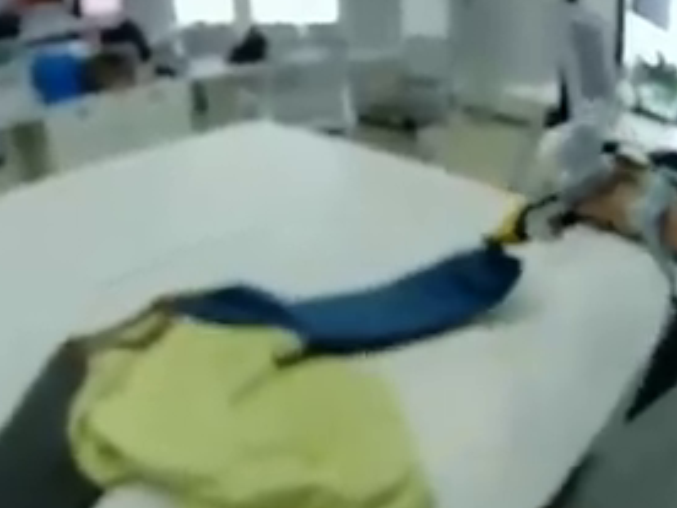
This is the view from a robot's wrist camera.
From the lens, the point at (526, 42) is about 4.417 metres away.
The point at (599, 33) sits 1.036 metres from the camera.
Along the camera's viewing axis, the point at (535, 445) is 0.428 metres out.
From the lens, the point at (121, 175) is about 1.081 metres away.
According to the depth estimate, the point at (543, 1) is 4.171 metres from the camera.
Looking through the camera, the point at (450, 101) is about 3.528 metres away.
